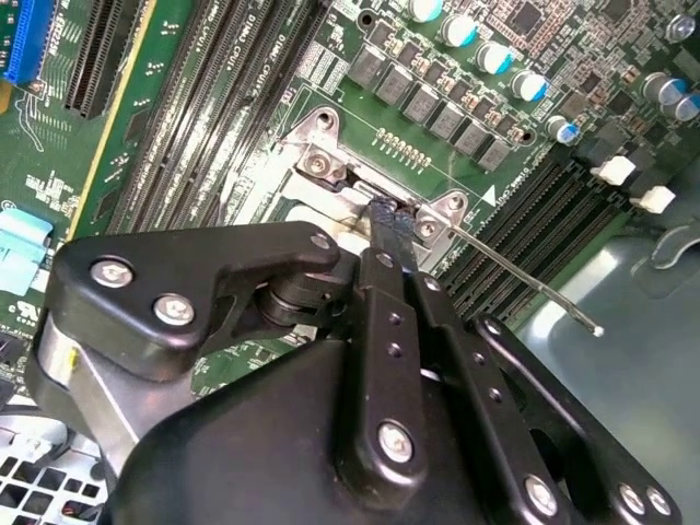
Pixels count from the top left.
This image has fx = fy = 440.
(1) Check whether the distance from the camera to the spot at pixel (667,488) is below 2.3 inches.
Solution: No
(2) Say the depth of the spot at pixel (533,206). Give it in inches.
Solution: Around 6.2 inches.
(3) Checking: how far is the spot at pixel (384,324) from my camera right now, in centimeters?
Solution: About 8.9 centimeters from the camera.
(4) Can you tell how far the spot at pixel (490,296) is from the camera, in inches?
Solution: It's 7.1 inches away.
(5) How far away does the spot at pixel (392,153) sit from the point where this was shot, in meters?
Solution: Roughly 0.150 meters from the viewpoint.
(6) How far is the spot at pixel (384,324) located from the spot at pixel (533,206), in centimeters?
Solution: About 9.7 centimeters, straight-line.
